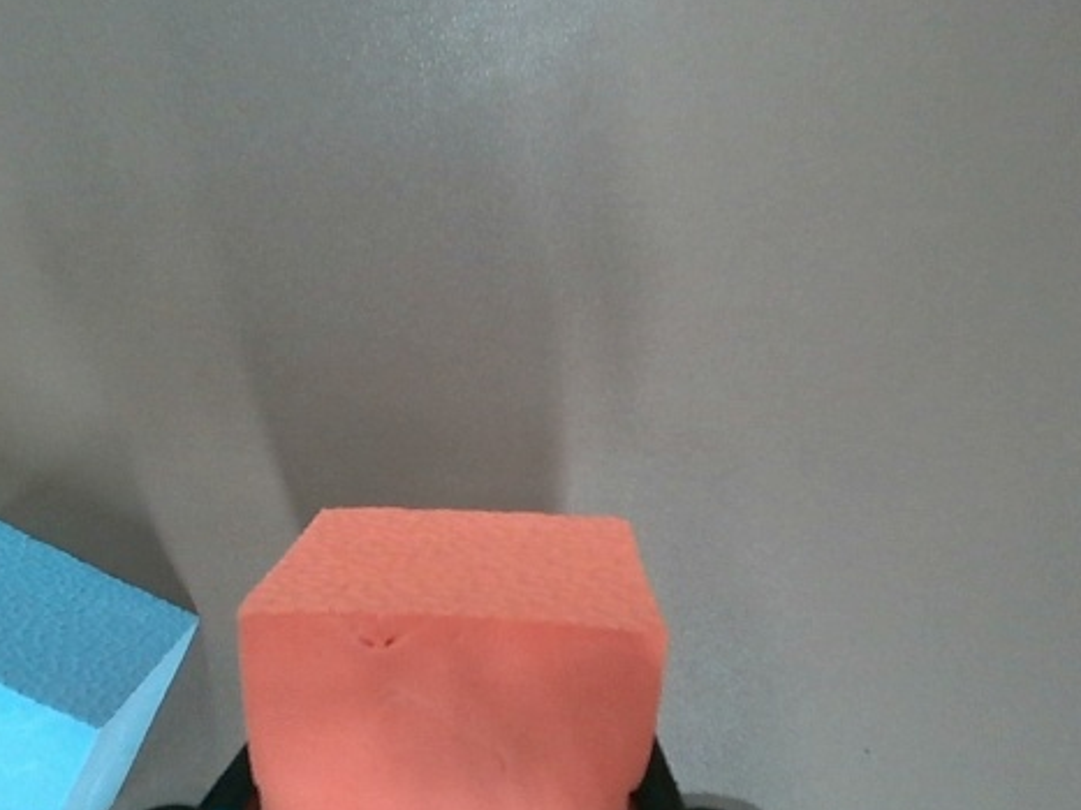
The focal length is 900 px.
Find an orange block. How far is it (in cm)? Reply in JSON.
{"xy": [452, 667], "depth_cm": 12.1}
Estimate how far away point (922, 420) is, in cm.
22.5
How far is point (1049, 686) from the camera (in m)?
0.238
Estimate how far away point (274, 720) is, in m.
0.123
